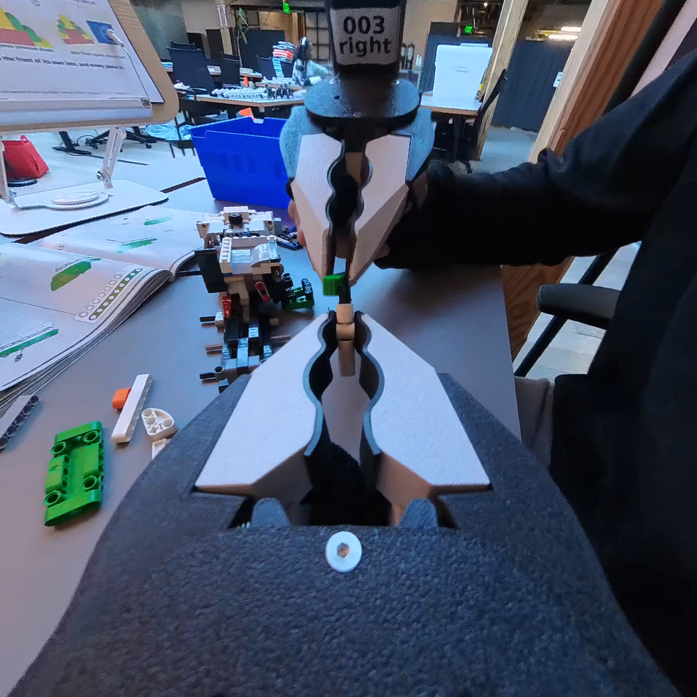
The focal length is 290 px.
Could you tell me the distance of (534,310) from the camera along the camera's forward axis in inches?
34.45

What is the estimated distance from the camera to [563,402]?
350 mm

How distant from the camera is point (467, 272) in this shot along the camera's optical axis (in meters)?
0.38

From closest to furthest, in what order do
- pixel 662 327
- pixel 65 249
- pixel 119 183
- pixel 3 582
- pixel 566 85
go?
pixel 3 582 → pixel 662 327 → pixel 65 249 → pixel 119 183 → pixel 566 85

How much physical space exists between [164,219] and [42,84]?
17.2 centimetres

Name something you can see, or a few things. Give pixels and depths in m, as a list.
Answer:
- blue bin (241,166): 0.469 m
- partly built truck model (241,271): 0.249 m
- open instruction booklet (75,279): 0.287 m
- white beam (132,403): 0.199 m
- green plate (75,471): 0.170 m

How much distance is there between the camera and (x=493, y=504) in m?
0.06

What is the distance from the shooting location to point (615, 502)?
247mm

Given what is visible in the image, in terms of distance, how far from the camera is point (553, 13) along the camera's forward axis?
4.75 meters

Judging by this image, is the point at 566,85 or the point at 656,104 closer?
the point at 656,104

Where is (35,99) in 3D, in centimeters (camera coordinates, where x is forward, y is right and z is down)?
(32.7, -35.0, -27.8)

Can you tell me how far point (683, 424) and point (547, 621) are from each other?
265 millimetres

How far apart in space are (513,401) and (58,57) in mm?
635

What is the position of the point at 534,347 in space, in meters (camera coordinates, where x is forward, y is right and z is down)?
(0.762, 0.485, -0.002)

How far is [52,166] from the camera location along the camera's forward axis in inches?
123.31

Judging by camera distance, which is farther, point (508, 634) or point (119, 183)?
point (119, 183)

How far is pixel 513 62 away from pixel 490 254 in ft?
22.97

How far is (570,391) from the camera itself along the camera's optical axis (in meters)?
0.35
